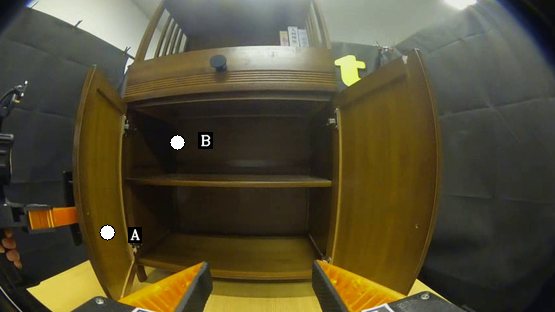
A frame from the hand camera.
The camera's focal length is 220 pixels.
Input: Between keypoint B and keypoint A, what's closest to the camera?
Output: keypoint A
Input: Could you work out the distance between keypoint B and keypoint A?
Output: 52.2 centimetres
